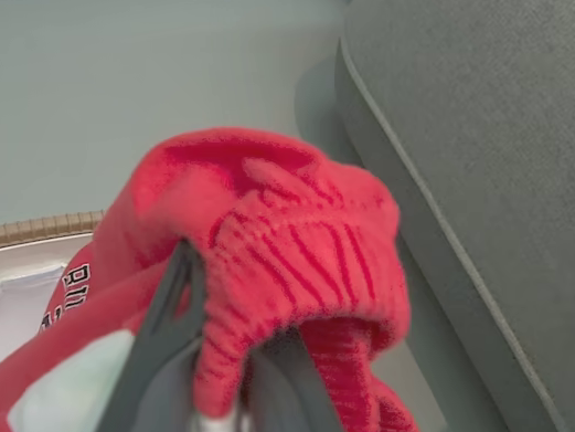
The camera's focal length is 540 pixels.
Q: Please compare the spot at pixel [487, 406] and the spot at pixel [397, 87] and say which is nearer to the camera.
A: spot at pixel [397, 87]
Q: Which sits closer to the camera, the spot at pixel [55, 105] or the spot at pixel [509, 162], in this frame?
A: spot at pixel [509, 162]
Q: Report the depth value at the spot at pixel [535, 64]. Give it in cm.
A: 36.7
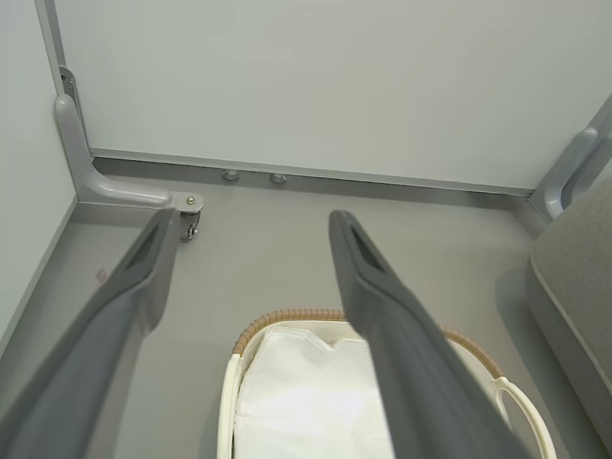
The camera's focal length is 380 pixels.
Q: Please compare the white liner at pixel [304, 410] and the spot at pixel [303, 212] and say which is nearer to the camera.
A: white liner at pixel [304, 410]
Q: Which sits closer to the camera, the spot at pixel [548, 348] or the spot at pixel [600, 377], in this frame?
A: spot at pixel [600, 377]
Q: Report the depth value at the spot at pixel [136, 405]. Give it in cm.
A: 45.3
